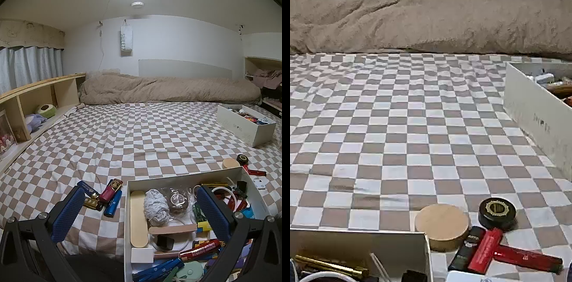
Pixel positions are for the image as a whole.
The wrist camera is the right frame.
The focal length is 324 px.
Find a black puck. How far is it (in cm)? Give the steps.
Pixel: (498, 213)
Edges: (478, 211), (516, 216)
Size in the image = √((516 − 478)² + (216 − 211)²) = 38 px
Actual size ≈ 4.8 cm
Depth = focal length × actual size ÷ size in the image = 324 × 4.8 ÷ 38 = 40.9 cm
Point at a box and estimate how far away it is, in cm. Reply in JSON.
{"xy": [304, 236], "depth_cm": 30.2}
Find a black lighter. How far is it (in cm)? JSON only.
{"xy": [465, 249], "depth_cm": 35.4}
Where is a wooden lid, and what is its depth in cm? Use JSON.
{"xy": [442, 226], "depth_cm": 37.7}
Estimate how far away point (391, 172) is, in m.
0.495
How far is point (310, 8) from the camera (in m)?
1.043
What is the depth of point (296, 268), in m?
0.298
